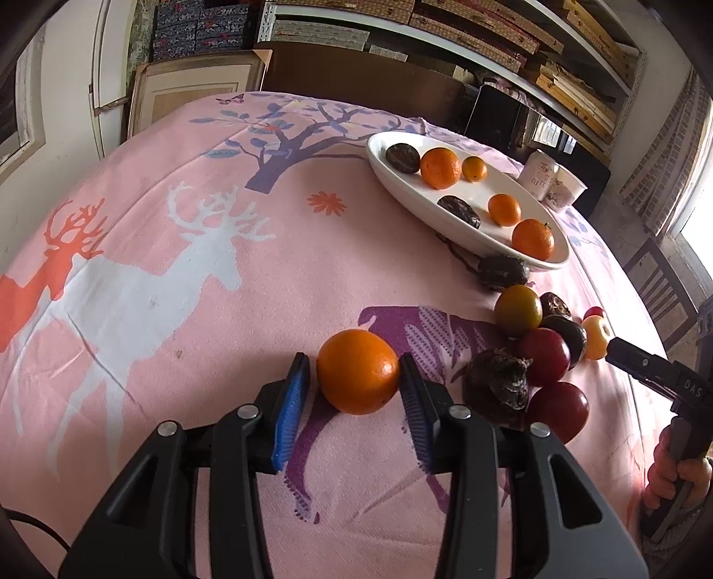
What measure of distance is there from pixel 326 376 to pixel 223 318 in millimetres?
66

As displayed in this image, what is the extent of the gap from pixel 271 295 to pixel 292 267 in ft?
0.084

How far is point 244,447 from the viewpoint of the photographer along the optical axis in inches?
2.40

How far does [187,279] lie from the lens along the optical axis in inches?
5.48

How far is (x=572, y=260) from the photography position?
295mm

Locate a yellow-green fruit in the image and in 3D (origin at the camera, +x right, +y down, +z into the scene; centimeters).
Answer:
(518, 310), at (10.7, 1.1, 15.5)

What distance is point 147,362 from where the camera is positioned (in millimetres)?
104

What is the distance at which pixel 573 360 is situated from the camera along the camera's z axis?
140 mm

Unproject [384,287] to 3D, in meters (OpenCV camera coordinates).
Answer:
(0.020, -0.004, 0.175)

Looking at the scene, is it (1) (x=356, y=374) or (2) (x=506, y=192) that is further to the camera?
(2) (x=506, y=192)

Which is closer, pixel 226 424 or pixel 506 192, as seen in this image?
pixel 226 424

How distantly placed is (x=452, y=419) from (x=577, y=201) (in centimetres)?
163.2

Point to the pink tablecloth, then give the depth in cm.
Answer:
[187, 339], 11.9 cm

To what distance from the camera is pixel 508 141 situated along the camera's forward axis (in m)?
0.925

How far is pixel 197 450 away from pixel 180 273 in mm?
113

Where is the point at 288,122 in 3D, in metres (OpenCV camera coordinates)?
(-0.096, -0.253, 0.341)

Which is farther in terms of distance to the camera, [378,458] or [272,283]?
[272,283]

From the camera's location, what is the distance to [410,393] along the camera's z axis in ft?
0.312

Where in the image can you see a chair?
[664, 285]

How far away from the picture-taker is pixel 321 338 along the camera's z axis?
14.1cm

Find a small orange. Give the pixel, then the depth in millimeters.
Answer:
(358, 377), 102 millimeters
